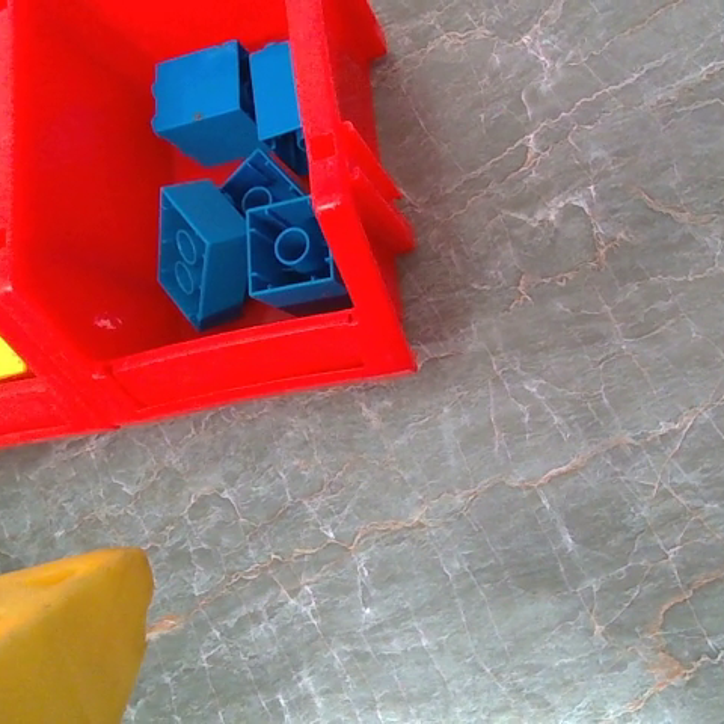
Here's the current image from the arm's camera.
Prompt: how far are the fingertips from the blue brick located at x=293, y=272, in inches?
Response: about 5.9in

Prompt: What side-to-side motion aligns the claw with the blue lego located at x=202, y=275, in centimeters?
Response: left by 8.9cm

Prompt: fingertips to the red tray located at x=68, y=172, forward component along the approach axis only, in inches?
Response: about 5.8in

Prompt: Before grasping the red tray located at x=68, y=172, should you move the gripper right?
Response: no

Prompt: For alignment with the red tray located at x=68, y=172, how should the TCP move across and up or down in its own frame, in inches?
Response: left by 5.4in / up by 1.6in

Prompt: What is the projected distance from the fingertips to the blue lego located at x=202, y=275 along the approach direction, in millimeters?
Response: about 135mm

